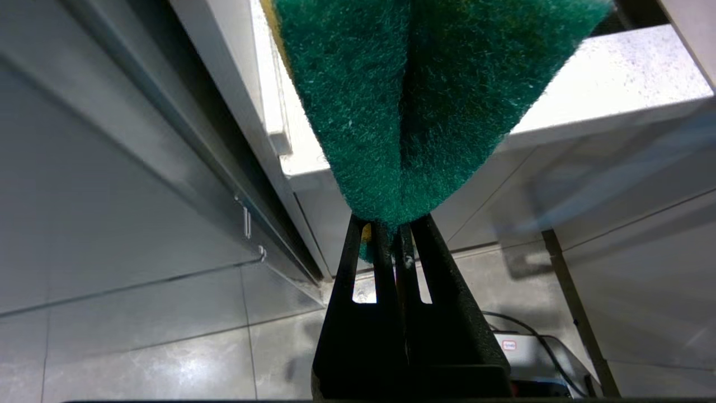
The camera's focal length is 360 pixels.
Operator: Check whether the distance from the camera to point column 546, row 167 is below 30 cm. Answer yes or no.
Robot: No.
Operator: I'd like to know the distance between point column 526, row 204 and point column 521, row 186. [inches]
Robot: 5.7 in.
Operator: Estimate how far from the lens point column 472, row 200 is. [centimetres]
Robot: 66.7 cm.
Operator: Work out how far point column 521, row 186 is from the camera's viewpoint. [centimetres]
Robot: 66.6 cm.
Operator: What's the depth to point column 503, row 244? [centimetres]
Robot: 120.3 cm.
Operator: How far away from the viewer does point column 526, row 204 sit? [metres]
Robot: 0.790 m.
